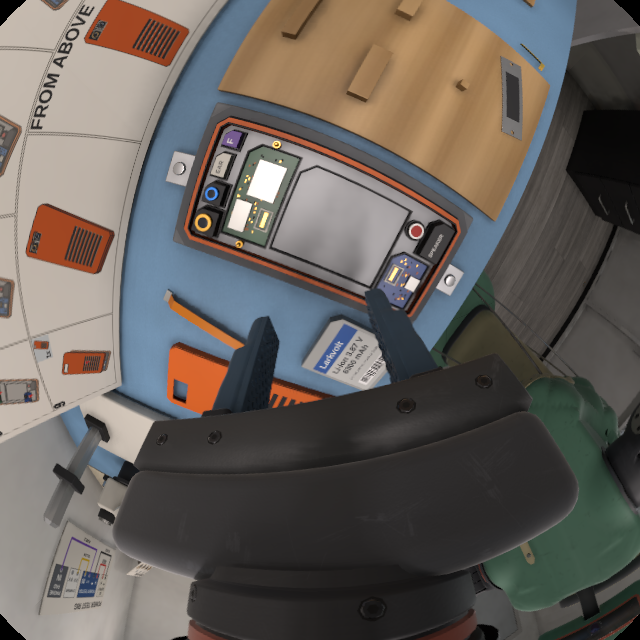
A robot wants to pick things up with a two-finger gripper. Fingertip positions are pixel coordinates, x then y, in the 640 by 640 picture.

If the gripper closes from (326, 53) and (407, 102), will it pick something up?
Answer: Yes

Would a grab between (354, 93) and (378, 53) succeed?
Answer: No

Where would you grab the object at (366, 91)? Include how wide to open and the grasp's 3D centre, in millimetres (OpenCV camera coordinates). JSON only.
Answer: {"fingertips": [[343, 63], [393, 85]], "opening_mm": 36, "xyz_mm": [32, -159, 114]}

